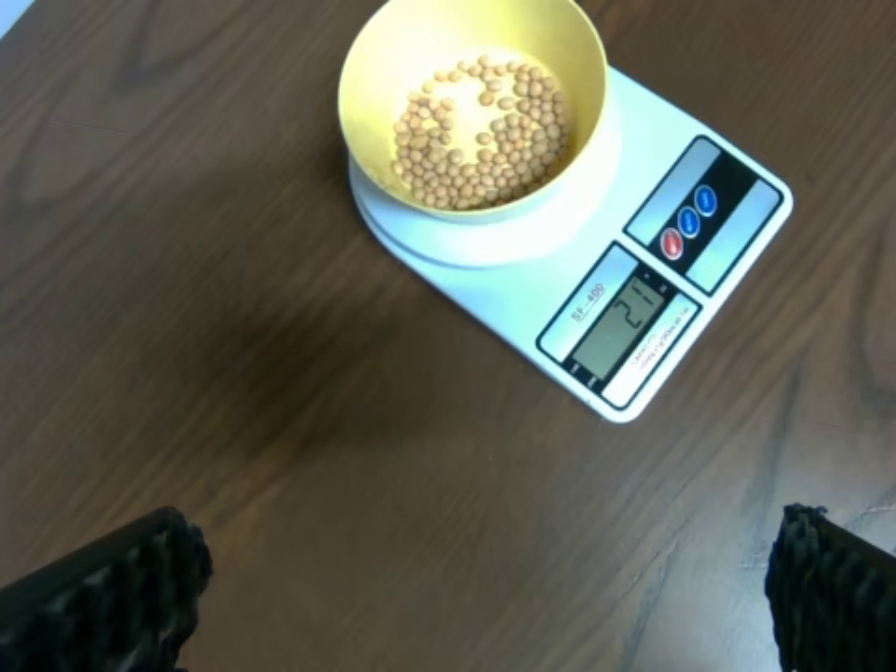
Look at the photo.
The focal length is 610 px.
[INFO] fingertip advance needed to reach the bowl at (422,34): 25.6 cm
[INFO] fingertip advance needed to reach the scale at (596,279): 21.4 cm
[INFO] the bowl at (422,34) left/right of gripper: left
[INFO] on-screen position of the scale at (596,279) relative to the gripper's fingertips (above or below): above
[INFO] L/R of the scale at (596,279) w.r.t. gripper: right
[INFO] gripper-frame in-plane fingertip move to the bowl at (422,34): 3.3 cm left and 7.5 cm up
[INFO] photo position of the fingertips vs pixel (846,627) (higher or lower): higher
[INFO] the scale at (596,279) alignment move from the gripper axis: 5.3 cm right and 3.6 cm down
